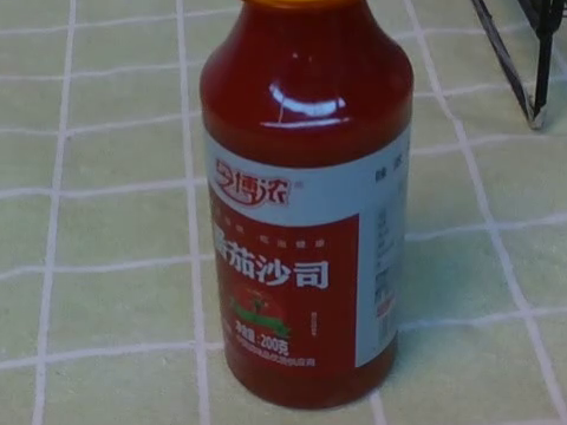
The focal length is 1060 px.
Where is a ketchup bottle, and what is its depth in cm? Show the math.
Location: (307, 80)
Endpoints: (203, 113), (410, 113)
Span in the image = 410 - 203 = 207 px
True span ≈ 4.7 cm
Depth = focal length * true span / span in the image = 1060 * 4.7 / 207 = 24.1 cm
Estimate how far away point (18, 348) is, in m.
0.32
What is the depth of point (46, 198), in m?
0.38
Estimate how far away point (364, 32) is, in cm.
23.4
